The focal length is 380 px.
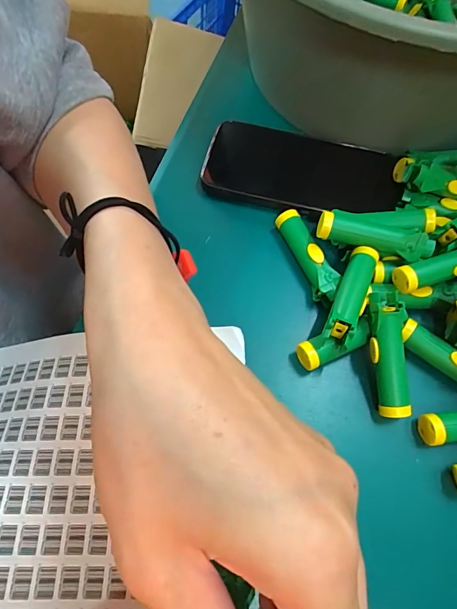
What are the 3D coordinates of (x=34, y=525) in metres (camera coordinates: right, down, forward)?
(-0.110, 0.126, 0.218)

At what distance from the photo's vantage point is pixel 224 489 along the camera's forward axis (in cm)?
9.6

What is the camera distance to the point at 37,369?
26.8 cm

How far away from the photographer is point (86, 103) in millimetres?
219

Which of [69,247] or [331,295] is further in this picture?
[331,295]

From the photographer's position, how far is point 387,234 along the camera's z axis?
0.894ft

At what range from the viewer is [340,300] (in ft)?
0.831

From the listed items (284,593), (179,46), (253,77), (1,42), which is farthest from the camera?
(179,46)

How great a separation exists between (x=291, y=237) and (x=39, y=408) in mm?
216

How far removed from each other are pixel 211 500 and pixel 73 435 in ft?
0.565

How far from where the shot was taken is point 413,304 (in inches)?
10.96

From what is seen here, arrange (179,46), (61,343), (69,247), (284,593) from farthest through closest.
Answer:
(179,46), (61,343), (69,247), (284,593)

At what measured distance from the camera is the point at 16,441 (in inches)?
9.46

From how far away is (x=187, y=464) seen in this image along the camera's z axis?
98 mm

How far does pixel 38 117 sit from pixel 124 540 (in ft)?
0.672

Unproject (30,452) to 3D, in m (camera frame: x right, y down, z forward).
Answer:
(-0.122, 0.091, 0.236)

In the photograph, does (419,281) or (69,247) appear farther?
(419,281)

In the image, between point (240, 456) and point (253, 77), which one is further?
point (253, 77)

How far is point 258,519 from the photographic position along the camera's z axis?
0.307 ft

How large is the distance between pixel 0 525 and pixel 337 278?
26.4cm

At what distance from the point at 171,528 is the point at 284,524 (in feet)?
0.095

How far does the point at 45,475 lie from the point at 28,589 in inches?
2.19

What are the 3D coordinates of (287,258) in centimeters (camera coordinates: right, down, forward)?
(4.8, -3.8, 31.1)
